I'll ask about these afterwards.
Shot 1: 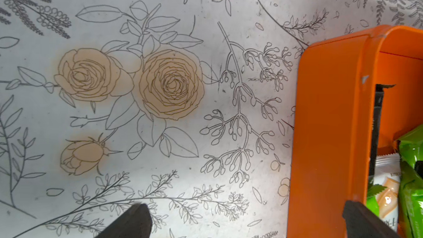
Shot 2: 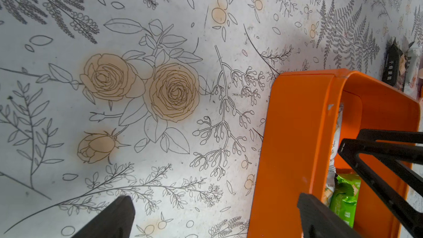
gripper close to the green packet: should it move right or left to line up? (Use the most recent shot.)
right

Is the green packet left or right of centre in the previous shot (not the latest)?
right

